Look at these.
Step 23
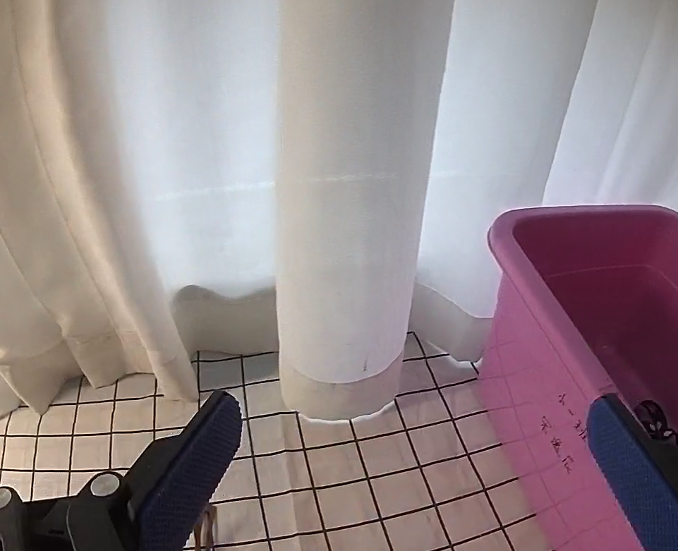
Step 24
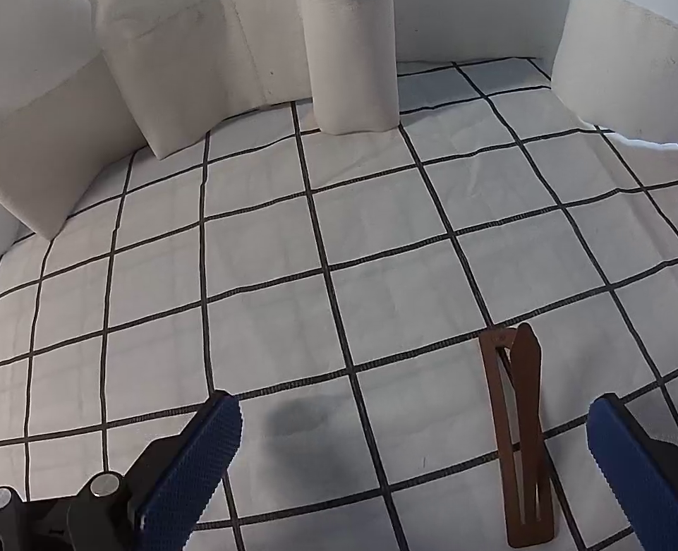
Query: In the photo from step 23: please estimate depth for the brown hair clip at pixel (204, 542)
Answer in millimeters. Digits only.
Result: 294
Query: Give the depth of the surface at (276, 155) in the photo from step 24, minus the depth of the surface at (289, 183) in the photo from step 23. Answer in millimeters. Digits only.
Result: -52
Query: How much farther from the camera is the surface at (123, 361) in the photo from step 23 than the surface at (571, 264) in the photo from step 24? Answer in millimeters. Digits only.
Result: 261
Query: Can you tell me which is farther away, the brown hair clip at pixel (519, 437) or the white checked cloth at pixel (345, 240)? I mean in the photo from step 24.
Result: white checked cloth
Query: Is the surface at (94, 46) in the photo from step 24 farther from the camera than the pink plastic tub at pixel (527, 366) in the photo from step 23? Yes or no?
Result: no
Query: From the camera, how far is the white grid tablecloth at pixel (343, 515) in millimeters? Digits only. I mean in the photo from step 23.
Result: 320
